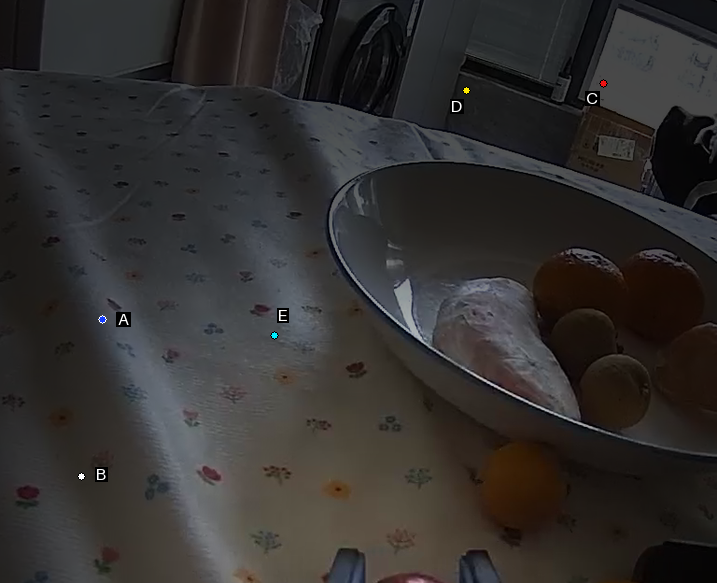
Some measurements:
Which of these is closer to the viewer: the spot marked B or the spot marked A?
the spot marked B
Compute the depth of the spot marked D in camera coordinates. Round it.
2.8 m
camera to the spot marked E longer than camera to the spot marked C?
no
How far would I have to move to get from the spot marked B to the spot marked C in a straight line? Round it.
2.9 m
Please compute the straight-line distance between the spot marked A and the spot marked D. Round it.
2.8 m
